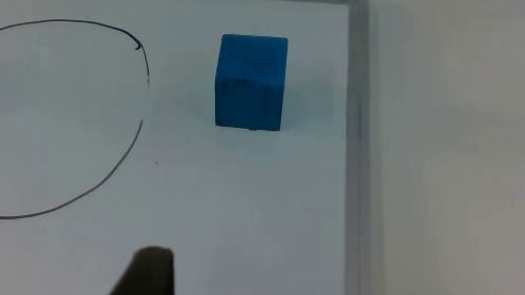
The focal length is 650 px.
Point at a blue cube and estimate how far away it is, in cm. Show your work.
Pixel: (250, 67)
Opposite edges: (246, 127), (253, 36)
Size in the image = √((253 - 246)² + (127 - 36)²) = 91 px
Real size ≈ 6.7 cm
Depth = focal length × real size / size in the image = 650 × 6.7 / 91 = 47.9 cm
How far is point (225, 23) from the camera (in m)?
0.559
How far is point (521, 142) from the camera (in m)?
0.462
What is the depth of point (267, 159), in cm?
46.1
